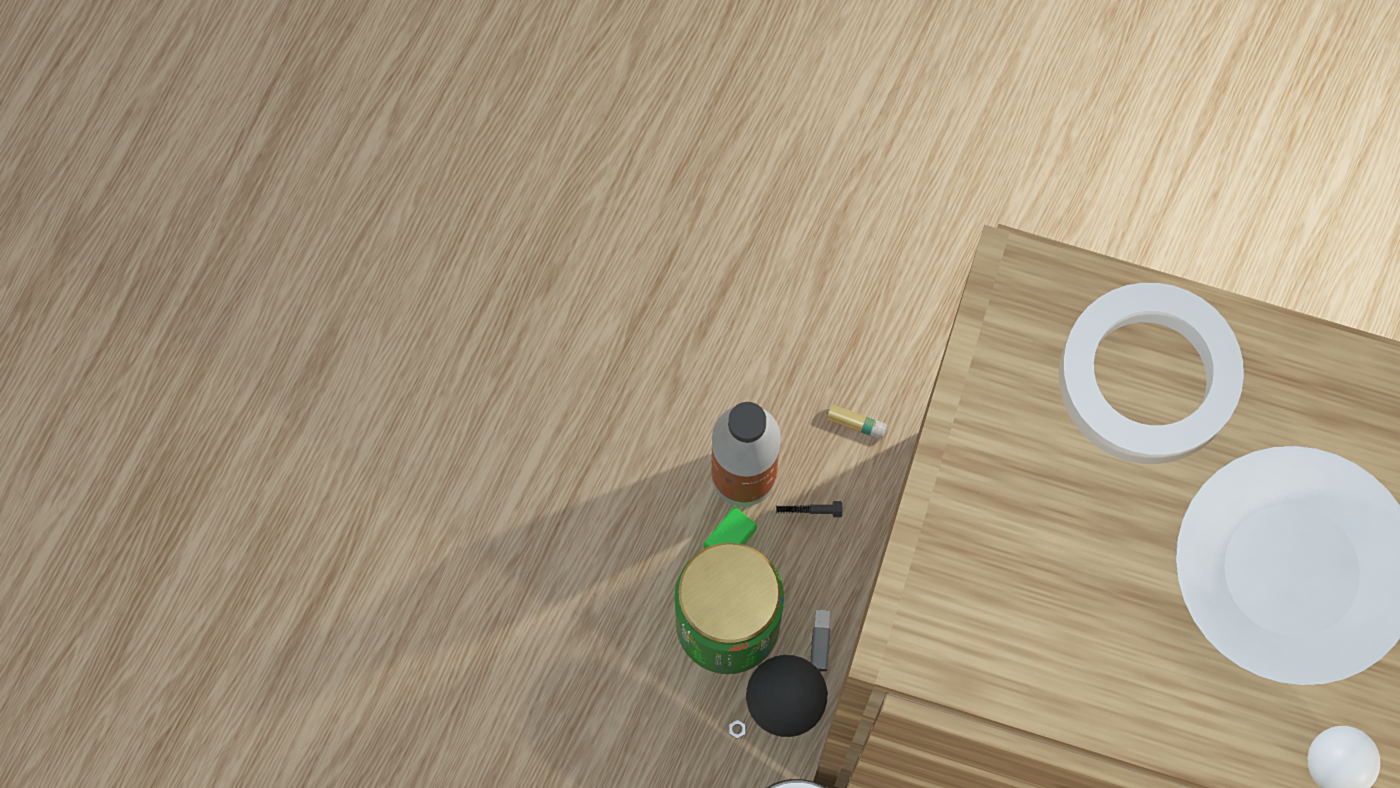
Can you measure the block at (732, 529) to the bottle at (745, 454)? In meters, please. 0.12 meters
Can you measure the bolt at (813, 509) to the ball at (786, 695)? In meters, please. 0.18 meters
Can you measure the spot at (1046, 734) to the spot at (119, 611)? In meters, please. 0.89 meters
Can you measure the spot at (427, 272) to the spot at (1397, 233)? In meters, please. 0.84 meters
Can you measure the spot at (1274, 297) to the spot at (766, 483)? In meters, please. 0.48 meters
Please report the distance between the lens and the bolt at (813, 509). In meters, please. 2.13 meters
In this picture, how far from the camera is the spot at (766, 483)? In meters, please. 2.09 meters
